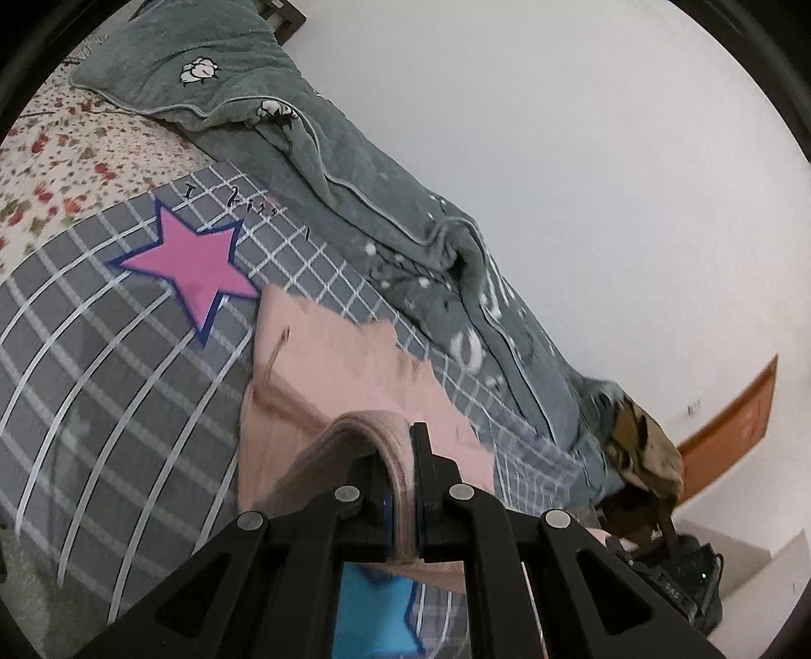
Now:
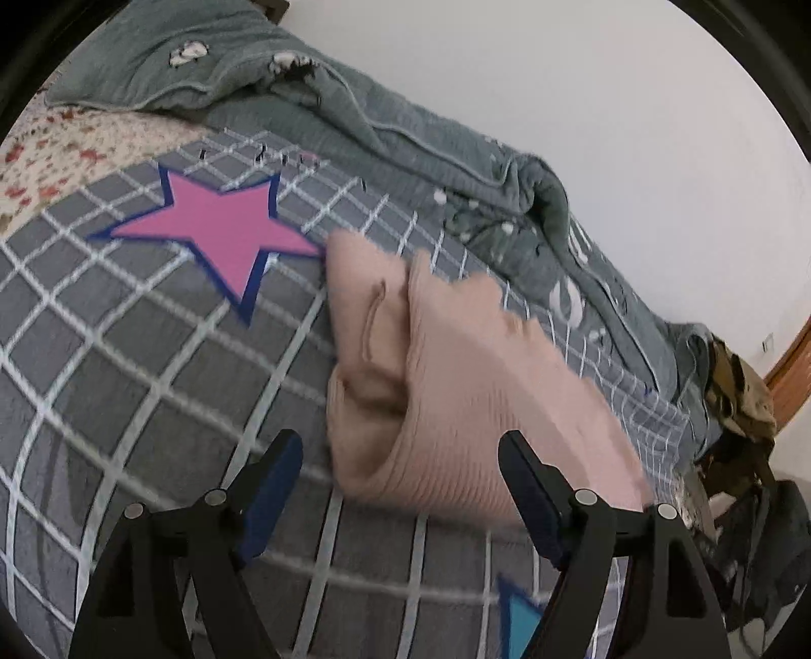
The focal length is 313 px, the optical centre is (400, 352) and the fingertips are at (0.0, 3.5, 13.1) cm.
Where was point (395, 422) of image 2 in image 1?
[289, 428]
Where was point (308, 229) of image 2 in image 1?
[254, 274]
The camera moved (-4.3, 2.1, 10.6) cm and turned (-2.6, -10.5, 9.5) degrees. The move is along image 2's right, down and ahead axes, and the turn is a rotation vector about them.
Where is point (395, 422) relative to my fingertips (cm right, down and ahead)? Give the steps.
In image 1: (289, 428)
Lens distortion: too large to triangulate
Depth: about 14.3 cm
Right of the camera = (x - centre x) * depth / focal length = (395 - 400) * 14.3 / 313 = -0.2 cm
Down from the camera = (y - centre y) * depth / focal length = (422 - 352) * 14.3 / 313 = 3.2 cm
Offset = (right, down, depth) - fingertips = (-0.2, 3.2, 14.3) - (0.0, 3.5, 13.1) = (-0.2, -0.3, 1.2) cm
Is that point where the fingertips would close? maybe
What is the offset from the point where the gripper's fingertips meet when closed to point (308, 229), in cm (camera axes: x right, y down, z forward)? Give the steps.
In image 1: (254, 274)
Lens distortion: large, but it has little effect on this depth
With the camera's turn undone = (254, 274) rotated by (2.6, 10.5, -9.5) degrees = (307, 284)
Shift in y = 284 - 229 = 55 px
Pixels from centre = 284 - 352 = -68 px
Depth = (focal length * move down - pixels from centre * move ahead) / shift = (313 * 2.1 - (-68) * 10.6) / 55 = (657.3 - (-720.8)) / 55 = 1378.1 / 55 = 25.1 cm
Right of the camera: about -8.1 cm
Down from the camera: about -10.9 cm
Offset = (right, down, depth) - fingertips = (-8.1, -10.9, 25.1) - (0.0, 3.5, 13.1) = (-8.1, -14.4, 12.0) cm
Is that point where the fingertips would close? no
